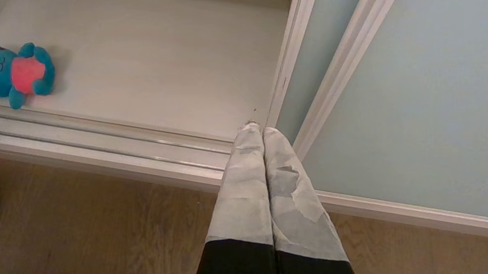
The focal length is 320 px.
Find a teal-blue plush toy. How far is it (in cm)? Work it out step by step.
Location: (10, 74)
Edges: (11, 51), (11, 106)
Size in the image = 106 - 51 = 55 px
Physical size: about 12.1 cm
Depth = focal length * physical size / size in the image = 320 * 12.1 / 55 = 70.4 cm
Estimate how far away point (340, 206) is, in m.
0.693
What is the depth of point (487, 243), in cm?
71.4
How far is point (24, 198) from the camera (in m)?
0.702
